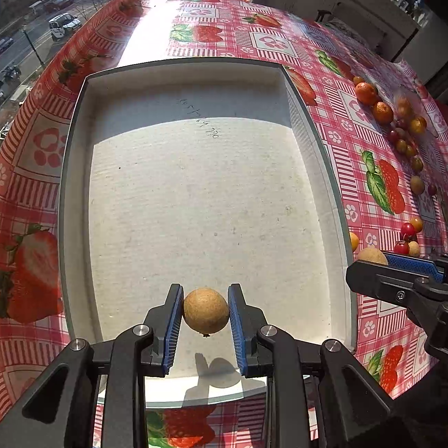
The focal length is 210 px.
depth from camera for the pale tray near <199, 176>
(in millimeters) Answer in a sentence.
The camera is separated from the pale tray near <199, 176> by 165 millimeters.

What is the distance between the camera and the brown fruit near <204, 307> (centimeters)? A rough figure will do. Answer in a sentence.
The range from the camera to the brown fruit near <204, 307> is 10 centimeters.

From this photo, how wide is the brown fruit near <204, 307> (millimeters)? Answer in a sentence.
The brown fruit near <204, 307> measures 24 millimeters across.

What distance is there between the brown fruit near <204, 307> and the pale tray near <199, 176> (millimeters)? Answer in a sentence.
Measured point to point, the brown fruit near <204, 307> and the pale tray near <199, 176> are 103 millimeters apart.

